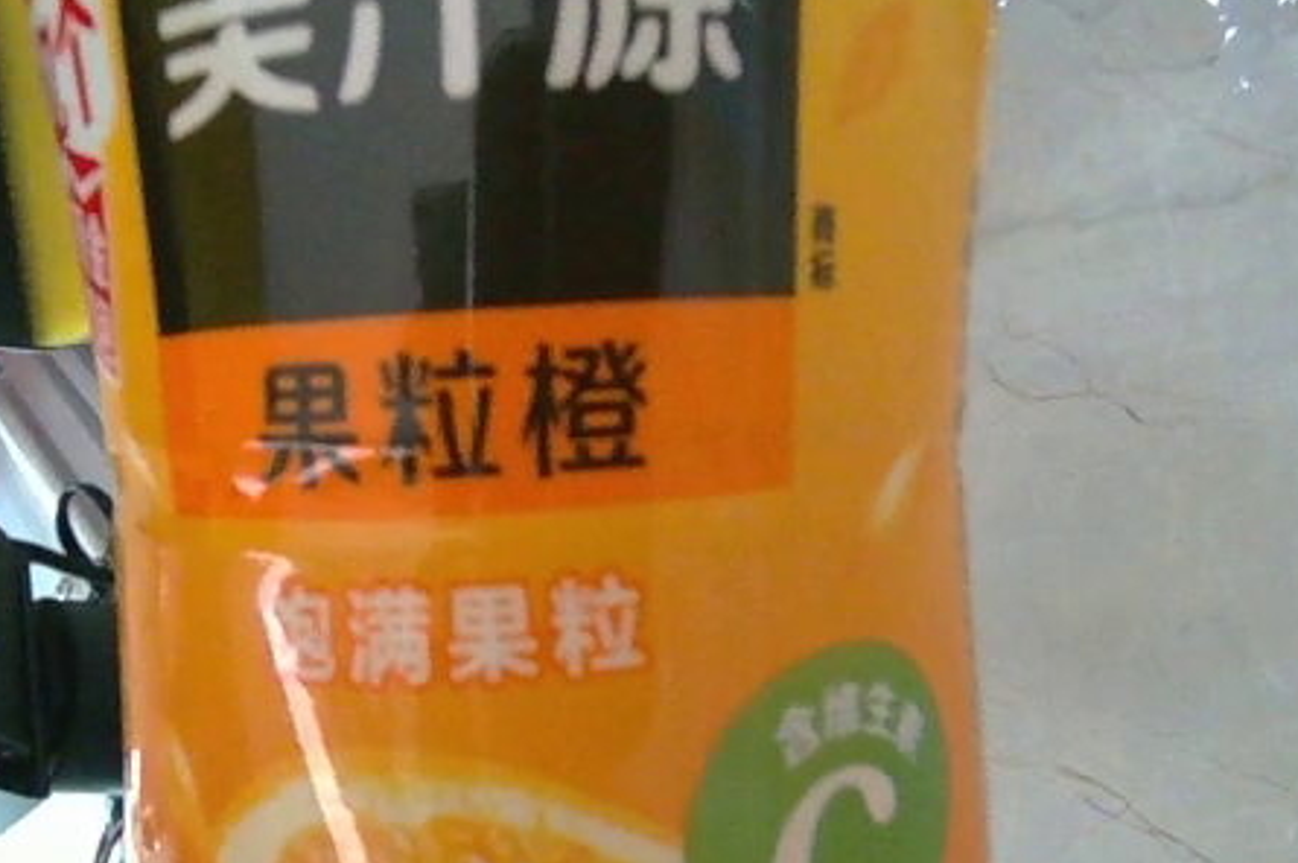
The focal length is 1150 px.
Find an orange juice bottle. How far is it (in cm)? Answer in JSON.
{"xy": [523, 179], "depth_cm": 5.1}
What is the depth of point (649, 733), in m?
0.055
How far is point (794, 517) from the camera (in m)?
0.056
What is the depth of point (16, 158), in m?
0.133
